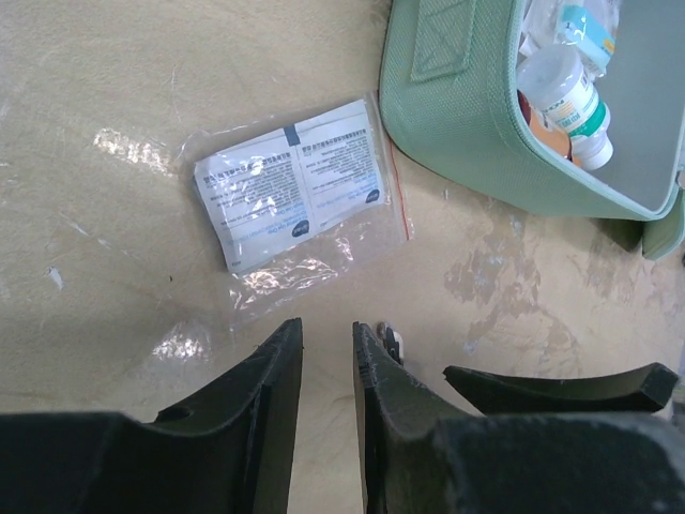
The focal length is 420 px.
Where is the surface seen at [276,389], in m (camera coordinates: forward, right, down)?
(0.097, -0.017, 0.030)

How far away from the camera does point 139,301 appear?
0.555ft

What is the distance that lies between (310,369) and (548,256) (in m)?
0.247

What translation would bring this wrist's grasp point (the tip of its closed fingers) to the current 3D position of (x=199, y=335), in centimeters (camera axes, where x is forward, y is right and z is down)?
(3.8, -5.9, 0.9)

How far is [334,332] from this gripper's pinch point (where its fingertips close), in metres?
0.085

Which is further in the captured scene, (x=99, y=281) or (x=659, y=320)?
(x=659, y=320)

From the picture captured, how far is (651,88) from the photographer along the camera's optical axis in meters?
0.315

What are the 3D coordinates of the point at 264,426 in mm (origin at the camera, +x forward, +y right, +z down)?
(83, -17, 33)

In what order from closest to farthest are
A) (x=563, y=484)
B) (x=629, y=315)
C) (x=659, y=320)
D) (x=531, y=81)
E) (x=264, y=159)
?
1. (x=563, y=484)
2. (x=264, y=159)
3. (x=531, y=81)
4. (x=629, y=315)
5. (x=659, y=320)

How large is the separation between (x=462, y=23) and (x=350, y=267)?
12.9cm

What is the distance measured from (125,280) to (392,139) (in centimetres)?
15.6

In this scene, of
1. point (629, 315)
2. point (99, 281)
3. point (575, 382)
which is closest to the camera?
point (99, 281)

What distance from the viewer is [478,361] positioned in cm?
31.8

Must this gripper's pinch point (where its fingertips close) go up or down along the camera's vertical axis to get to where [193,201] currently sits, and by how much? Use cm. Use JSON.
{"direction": "up", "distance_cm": 4.9}

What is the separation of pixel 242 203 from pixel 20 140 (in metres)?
0.078

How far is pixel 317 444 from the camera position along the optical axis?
0.234m

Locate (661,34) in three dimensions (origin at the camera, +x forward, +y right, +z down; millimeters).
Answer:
(314, 237, -171)

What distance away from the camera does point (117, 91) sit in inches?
6.15

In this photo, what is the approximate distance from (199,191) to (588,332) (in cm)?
41.6

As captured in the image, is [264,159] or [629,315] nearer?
[264,159]

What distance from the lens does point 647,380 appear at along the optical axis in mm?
168

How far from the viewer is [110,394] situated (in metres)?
0.167

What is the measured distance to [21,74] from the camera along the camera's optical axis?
139mm

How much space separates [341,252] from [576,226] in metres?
0.272

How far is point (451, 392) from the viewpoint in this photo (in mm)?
302

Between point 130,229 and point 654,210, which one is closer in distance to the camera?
point 130,229

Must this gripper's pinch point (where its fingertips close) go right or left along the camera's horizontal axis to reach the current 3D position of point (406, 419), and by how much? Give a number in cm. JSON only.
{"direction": "right", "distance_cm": 1.7}
